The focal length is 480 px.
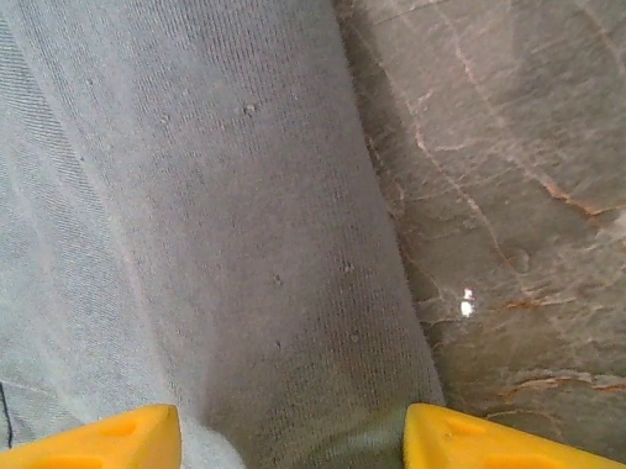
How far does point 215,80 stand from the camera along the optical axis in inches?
2.99

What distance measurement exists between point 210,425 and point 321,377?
3.0cm

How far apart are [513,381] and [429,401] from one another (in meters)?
0.015

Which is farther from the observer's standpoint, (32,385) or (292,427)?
(32,385)

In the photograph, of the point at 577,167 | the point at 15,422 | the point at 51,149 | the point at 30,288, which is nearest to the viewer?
the point at 577,167

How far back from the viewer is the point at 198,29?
7.3cm

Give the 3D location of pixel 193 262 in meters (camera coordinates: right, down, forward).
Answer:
(-0.023, 0.005, 0.091)

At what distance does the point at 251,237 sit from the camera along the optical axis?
0.277ft

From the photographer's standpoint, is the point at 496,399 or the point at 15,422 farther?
the point at 15,422

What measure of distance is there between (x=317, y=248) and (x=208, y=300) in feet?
0.084

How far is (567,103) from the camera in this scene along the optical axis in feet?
0.233

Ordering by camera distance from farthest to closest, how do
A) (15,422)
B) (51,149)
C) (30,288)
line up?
(15,422)
(30,288)
(51,149)

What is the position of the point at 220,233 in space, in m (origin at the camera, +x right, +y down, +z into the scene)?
(-0.017, 0.000, 0.086)

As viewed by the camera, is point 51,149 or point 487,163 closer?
point 487,163

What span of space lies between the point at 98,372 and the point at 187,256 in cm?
6.0

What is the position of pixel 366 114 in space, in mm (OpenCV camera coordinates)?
(9, -21, 85)

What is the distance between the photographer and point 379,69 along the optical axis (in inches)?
3.20

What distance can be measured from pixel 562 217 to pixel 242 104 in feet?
0.173

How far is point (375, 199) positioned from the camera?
0.084 m

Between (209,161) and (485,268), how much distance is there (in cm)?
5.1

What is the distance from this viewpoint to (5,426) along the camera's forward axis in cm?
16.7

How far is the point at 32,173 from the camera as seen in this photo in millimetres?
112

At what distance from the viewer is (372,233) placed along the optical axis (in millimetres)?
82
